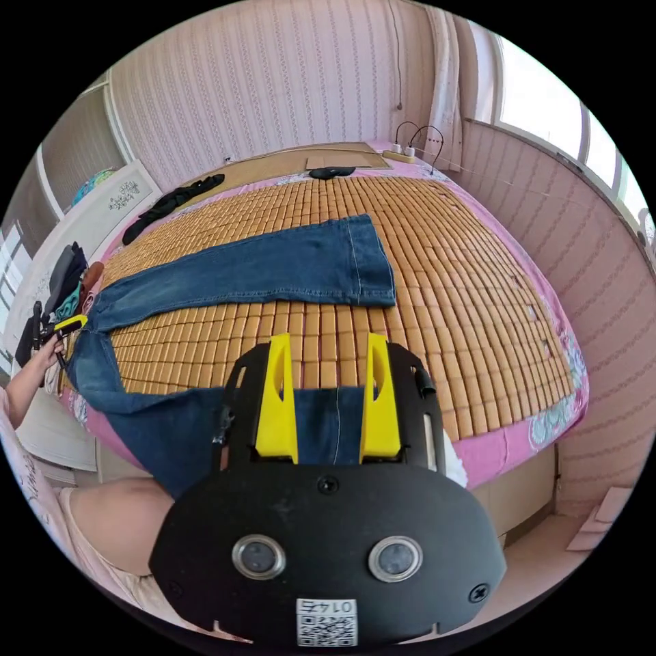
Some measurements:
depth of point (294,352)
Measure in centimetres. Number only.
26.6
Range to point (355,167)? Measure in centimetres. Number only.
66.2
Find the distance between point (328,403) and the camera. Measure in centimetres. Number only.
22.2
